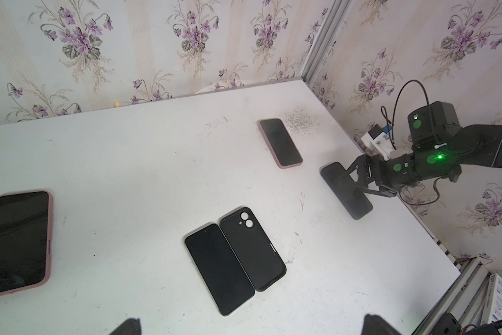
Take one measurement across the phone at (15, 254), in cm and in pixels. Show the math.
Real size ≈ 14.8 cm
Opposite edges: (14, 291), (18, 193)
Apparent size = √((18 − 14)² + (291 − 193)²) = 98 px
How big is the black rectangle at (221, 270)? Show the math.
Real size ≈ 14.4 cm
Opposite edges: (200, 230), (239, 305)
Apparent size = √((239 − 200)² + (305 − 230)²) = 85 px
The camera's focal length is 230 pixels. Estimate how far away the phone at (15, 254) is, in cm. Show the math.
Depth = focal length × real size ÷ apparent size = 230 × 14.8 ÷ 98 = 34.7 cm
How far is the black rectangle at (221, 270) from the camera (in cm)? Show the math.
Depth = focal length × real size ÷ apparent size = 230 × 14.4 ÷ 85 = 39.0 cm
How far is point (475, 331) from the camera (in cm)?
36.5
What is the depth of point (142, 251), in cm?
39.4
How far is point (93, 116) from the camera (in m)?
0.494
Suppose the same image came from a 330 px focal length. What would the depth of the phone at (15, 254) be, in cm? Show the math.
Depth = focal length × real size ÷ apparent size = 330 × 14.8 ÷ 98 = 49.8 cm
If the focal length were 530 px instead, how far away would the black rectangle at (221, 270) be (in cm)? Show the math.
Depth = focal length × real size ÷ apparent size = 530 × 14.4 ÷ 85 = 89.8 cm
